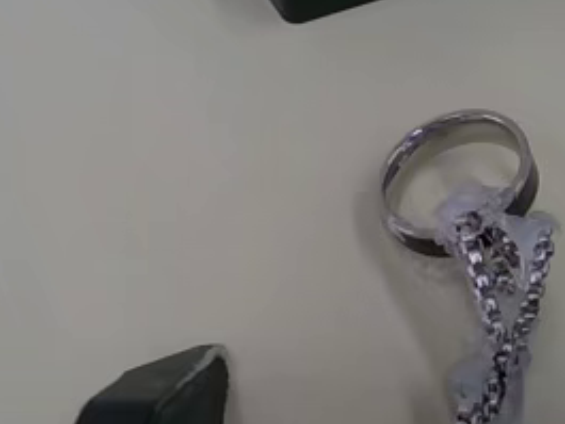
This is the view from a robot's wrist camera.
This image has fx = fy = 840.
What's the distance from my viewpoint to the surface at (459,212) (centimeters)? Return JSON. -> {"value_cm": 10.4}
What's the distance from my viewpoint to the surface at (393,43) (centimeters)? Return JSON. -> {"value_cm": 14.1}
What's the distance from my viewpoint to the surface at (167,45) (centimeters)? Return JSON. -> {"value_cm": 14.2}
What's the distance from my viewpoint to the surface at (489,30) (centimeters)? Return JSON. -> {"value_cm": 14.3}
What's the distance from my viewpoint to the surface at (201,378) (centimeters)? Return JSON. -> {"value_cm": 8.2}
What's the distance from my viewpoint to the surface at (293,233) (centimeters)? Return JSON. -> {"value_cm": 11.8}
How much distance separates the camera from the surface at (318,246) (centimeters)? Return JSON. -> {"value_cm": 11.7}
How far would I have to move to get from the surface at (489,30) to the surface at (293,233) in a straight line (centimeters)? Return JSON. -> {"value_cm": 5.3}
